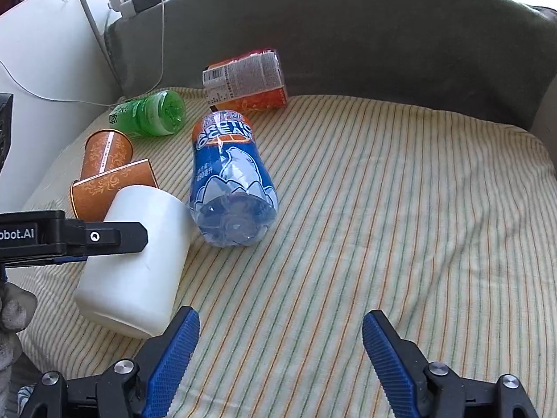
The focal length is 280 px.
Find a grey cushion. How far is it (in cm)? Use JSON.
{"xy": [409, 36], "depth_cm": 25.6}
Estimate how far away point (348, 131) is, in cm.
28.7
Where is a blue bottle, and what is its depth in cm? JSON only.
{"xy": [233, 196], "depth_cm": 17.6}
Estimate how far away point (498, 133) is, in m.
0.240
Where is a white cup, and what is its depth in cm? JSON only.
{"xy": [126, 292], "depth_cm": 14.3}
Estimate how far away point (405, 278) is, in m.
0.180
